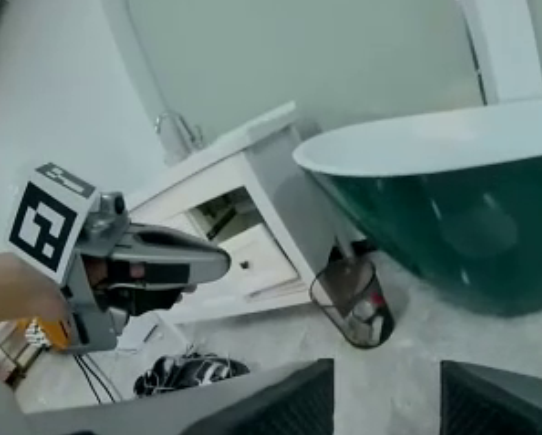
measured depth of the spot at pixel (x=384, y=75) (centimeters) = 104
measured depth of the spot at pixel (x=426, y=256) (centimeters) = 56
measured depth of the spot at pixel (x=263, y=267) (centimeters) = 99
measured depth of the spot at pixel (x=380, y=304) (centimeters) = 83
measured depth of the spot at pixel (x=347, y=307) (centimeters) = 82
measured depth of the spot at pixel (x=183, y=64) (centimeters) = 140
